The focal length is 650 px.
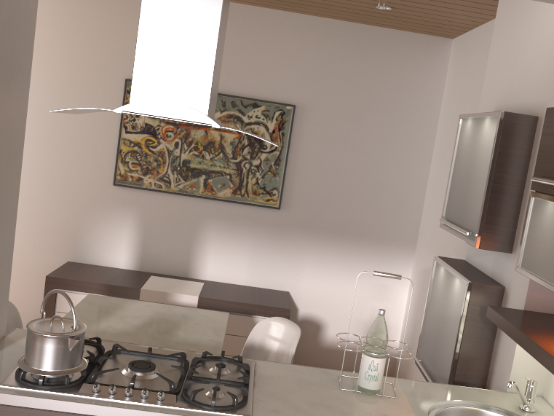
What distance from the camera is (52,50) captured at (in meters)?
4.82

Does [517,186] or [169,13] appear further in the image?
[517,186]

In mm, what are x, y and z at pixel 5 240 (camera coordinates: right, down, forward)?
(-968, 115, 2336)

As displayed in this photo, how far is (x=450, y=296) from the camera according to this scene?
3048 mm

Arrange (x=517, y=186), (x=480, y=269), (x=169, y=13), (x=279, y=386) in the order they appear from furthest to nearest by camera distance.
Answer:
(x=480, y=269)
(x=517, y=186)
(x=279, y=386)
(x=169, y=13)

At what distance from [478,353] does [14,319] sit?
2.23m

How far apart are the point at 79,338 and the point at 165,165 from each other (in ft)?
9.61

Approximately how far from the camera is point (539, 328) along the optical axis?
91.1 inches

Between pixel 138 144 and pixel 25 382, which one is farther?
pixel 138 144

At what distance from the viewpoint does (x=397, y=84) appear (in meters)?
4.88

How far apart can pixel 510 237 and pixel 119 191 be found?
3.11 meters

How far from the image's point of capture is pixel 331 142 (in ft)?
16.2

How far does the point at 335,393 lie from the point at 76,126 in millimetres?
3315

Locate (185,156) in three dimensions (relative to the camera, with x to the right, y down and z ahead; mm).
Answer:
(-692, -390, 4909)

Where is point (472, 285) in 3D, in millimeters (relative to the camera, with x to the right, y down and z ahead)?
(859, 339, 2803)

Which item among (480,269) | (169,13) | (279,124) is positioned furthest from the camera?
(279,124)

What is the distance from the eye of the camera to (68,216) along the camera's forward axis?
196 inches

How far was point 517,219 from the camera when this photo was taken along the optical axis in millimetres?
2771

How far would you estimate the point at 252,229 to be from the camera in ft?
16.4

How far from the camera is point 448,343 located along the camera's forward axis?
9.74 ft

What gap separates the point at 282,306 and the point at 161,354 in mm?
2169

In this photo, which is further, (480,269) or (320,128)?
(320,128)

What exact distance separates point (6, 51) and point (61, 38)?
2.88 m
